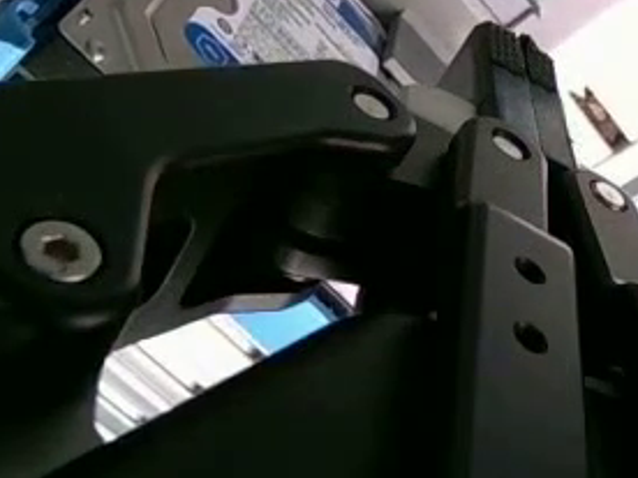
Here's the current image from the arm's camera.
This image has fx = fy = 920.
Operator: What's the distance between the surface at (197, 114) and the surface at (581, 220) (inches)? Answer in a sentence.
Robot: The estimated distance from the surface at (581, 220) to the surface at (197, 114) is 2.1 in.
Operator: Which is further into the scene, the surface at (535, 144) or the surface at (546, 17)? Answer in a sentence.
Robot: Comparing the surface at (546, 17) and the surface at (535, 144), the more distant object is the surface at (546, 17).
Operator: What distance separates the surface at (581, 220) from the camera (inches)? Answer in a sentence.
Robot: In camera coordinates, the surface at (581, 220) has a depth of 4.7 in.
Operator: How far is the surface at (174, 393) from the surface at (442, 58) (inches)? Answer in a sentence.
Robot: The 3D distance between the surface at (174, 393) and the surface at (442, 58) comes to 9.0 in.
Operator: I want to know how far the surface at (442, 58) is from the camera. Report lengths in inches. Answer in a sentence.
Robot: Seen from the camera, the surface at (442, 58) lies at a depth of 13.2 in.
